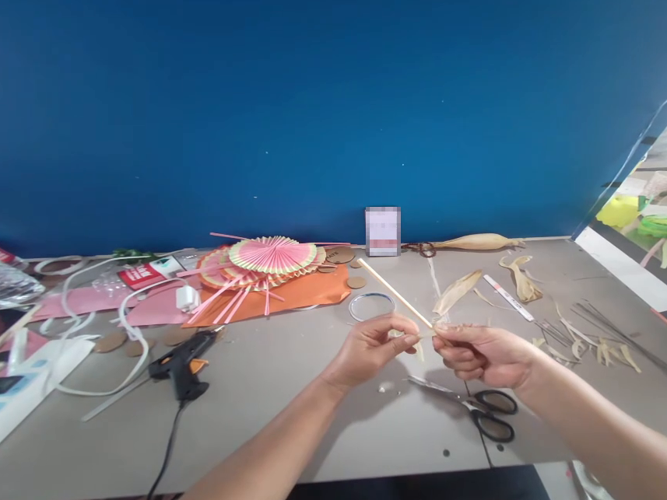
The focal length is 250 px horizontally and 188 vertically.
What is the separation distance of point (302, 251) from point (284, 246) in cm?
4.2

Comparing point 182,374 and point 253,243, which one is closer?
point 182,374

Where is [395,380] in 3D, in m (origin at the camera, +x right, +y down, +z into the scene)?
(0.091, 0.254, 0.363)

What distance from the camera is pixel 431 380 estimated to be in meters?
0.35

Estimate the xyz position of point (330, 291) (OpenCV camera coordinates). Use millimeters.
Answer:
(-2, 110, 524)

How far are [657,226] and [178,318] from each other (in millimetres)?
973

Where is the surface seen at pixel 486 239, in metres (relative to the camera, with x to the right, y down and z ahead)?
(0.355, -0.032, 0.525)

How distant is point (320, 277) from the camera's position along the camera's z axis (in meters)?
0.56

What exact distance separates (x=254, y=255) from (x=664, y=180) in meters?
1.02

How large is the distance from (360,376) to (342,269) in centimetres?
33.0

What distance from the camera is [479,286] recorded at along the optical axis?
46.1 cm

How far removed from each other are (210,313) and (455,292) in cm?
46.2

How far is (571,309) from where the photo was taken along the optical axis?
0.38 metres

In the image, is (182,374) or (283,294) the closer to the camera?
(182,374)

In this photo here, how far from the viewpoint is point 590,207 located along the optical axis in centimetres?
45.5

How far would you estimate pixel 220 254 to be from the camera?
2.003ft

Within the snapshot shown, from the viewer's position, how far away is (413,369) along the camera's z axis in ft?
1.21

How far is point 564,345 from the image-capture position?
33.5 centimetres

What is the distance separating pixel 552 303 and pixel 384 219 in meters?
0.41

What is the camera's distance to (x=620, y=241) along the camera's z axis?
1.385ft
